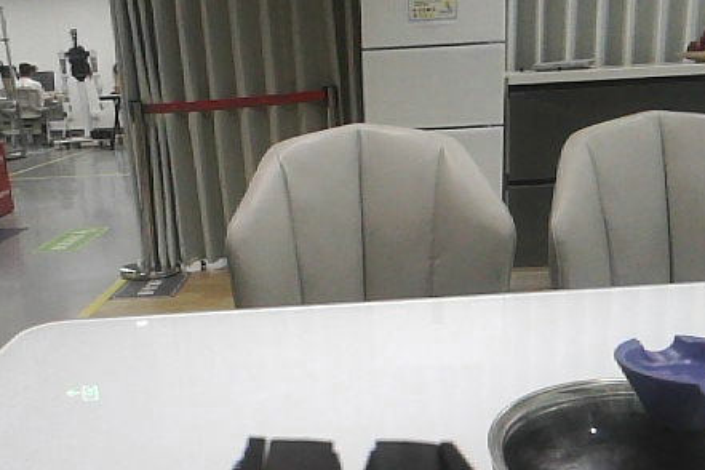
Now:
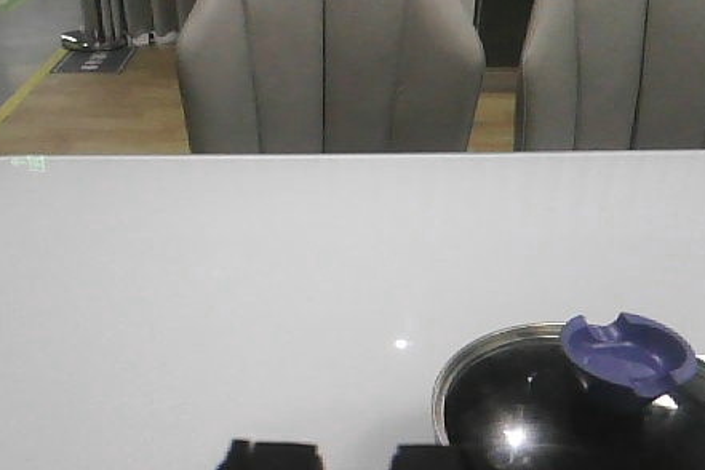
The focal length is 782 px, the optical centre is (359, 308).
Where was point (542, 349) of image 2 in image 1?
[605, 400]
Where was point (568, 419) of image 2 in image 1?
[635, 443]
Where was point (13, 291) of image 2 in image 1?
[67, 419]
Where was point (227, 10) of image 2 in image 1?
[273, 200]
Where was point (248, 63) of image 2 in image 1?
[293, 246]
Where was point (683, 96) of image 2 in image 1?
out of view
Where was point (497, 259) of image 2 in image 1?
[546, 371]
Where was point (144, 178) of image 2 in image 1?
[196, 327]
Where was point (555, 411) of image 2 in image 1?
[626, 442]
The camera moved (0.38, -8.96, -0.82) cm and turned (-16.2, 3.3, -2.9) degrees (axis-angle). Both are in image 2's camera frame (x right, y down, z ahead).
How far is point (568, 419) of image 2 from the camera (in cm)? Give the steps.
In image 1: (635, 443)
Lens distortion: small
Without the rotation = (635, 443) rotated by (16.2, -3.3, 2.9) degrees = (581, 232)
Parallax in y = 232 − 419 = -187 px
Pixels from centre = 232 − 308 = -76 px
Depth = (focal length × move down − pixels from centre × move ahead) ÷ parallax = (782 × (-8.96) − (-76) × (-0.82)) ÷ (-187) = (-7006.72 − 62.32) ÷ (-187) = -7069.04 ÷ (-187) = 37.8 cm
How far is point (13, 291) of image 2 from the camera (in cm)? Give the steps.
In image 1: (67, 419)
Lens distortion: small
Without the rotation = (67, 419) rotated by (16.2, -3.3, 2.9) degrees = (14, 180)
Parallax in y = 180 − 291 = -111 px
Pixels from centre = 180 − 308 = -128 px
Depth = (focal length × move down − pixels from centre × move ahead) ÷ parallax = (782 × (-8.96) − (-128) × (-0.82)) ÷ (-111) = (-7006.72 − 104.96) ÷ (-111) = -7111.68 ÷ (-111) = 64.1 cm
